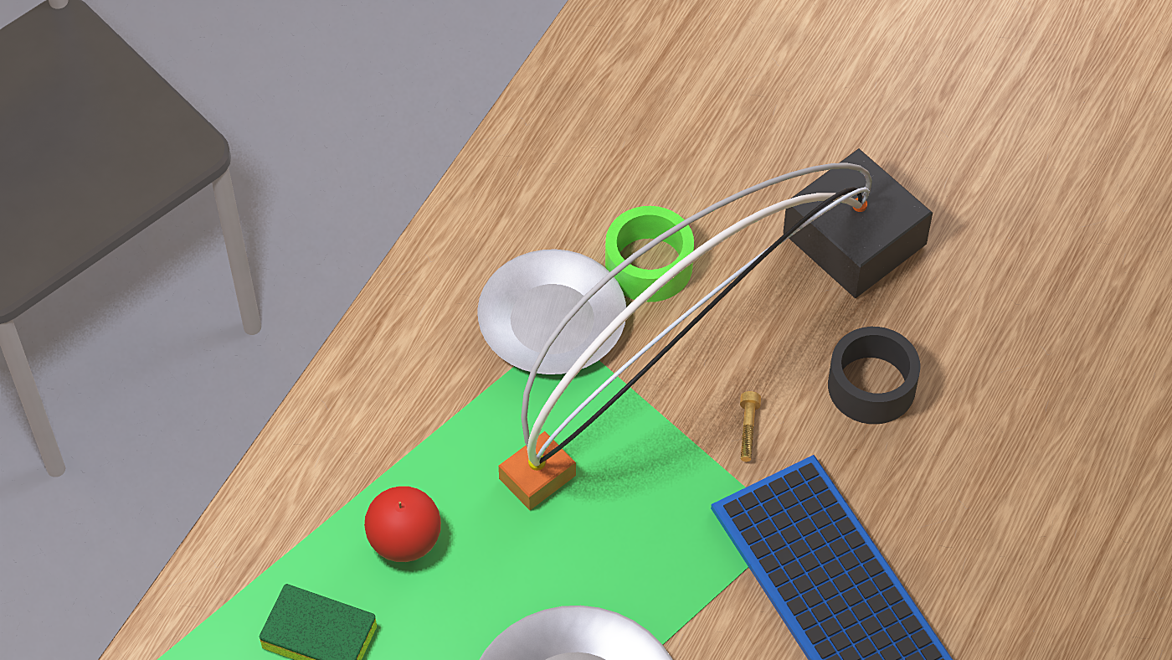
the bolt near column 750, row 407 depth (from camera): 2.80 m
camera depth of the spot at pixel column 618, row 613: 2.66 m
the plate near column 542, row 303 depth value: 2.89 m
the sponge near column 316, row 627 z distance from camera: 2.64 m
